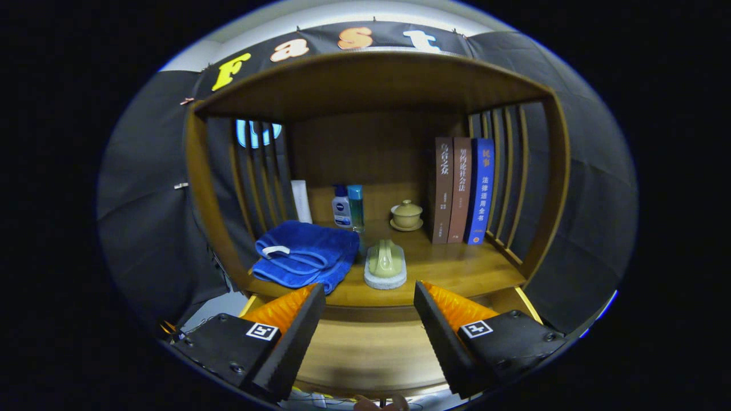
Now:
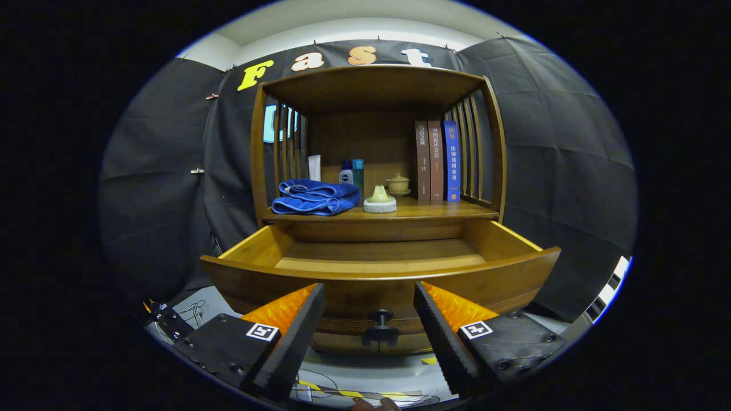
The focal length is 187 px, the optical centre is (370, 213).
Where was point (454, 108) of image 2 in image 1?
[487, 114]
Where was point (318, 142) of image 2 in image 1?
[303, 157]
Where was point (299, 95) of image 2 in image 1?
[258, 107]
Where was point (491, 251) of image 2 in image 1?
hidden
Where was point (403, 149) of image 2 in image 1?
[413, 164]
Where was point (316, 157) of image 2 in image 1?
[301, 183]
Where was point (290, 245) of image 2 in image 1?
hidden
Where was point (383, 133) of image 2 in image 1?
[387, 143]
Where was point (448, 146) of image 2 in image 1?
[479, 177]
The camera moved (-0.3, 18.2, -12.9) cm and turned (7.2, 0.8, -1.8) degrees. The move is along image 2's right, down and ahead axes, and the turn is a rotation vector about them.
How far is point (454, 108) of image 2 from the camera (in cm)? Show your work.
Same point in image 1: (487, 114)
Lens distortion: too large to triangulate
Estimated depth ≈ 49.3 cm
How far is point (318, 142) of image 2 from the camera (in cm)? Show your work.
Same point in image 1: (303, 157)
Lens distortion: too large to triangulate
Estimated depth ≈ 65.7 cm
